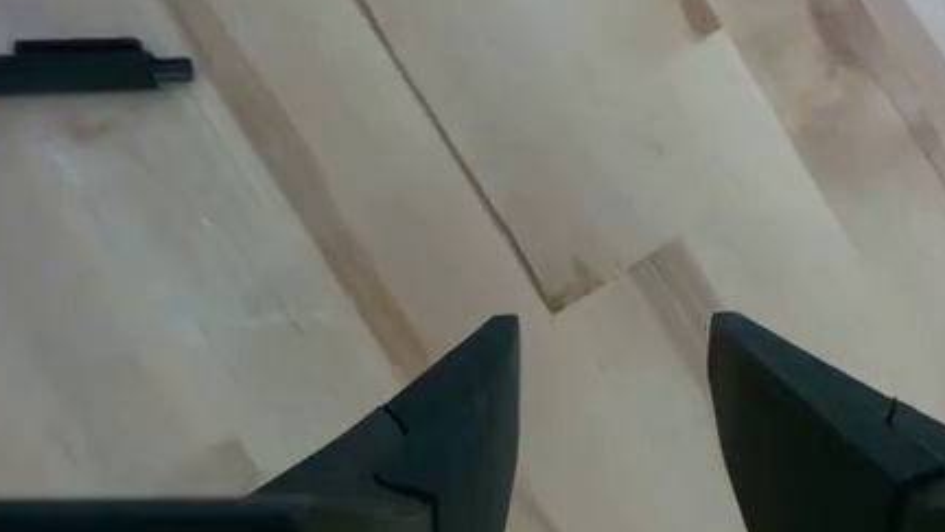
- planar gripper move to the black pen: 143 mm to the left / 33 mm up.
- gripper advance to level with the black pen: 89 mm.
